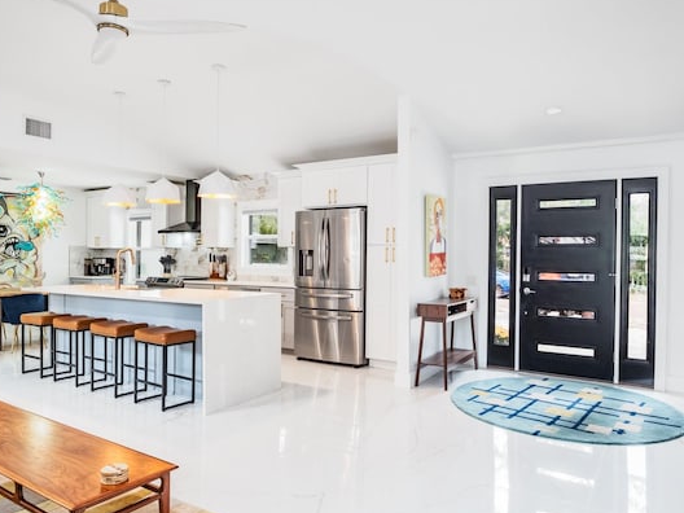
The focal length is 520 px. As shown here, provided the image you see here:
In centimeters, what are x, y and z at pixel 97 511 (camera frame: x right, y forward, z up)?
(-120, 251, -125)

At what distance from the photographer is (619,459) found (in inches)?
129

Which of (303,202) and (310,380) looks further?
(303,202)

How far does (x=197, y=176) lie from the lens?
7866mm

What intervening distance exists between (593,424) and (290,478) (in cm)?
239

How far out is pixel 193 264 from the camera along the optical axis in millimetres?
8170

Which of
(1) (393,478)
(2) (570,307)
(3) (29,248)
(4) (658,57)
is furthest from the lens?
(3) (29,248)

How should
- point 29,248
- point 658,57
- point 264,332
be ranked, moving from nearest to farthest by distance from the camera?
point 658,57, point 264,332, point 29,248

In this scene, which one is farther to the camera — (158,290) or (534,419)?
(158,290)

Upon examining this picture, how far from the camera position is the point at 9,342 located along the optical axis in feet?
23.5

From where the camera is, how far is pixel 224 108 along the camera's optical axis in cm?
589

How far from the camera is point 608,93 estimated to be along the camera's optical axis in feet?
14.3

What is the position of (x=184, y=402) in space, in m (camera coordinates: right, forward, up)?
(-1.32, 4.31, -1.22)

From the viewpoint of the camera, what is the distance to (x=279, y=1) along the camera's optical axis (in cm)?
362

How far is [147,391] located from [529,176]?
14.8 ft

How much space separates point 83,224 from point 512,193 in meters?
7.49

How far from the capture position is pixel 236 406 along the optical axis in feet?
14.0

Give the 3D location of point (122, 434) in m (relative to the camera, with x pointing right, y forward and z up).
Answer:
(-1.53, 3.58, -1.24)

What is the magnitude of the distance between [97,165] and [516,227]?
525cm

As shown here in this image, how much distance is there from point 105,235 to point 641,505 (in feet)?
28.5

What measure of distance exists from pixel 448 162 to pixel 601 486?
3947mm

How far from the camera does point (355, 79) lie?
5001 millimetres

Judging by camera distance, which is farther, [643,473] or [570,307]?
[570,307]
